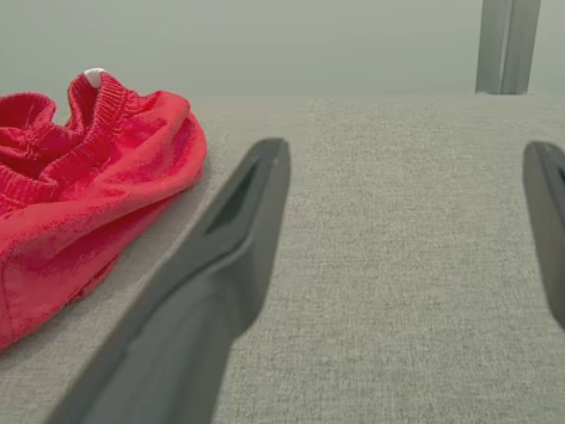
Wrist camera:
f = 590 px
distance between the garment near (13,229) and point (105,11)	61 cm
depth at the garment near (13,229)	28 cm
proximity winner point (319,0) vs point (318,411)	point (318,411)
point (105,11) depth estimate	81 cm
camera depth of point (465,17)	74 cm
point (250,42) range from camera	80 cm
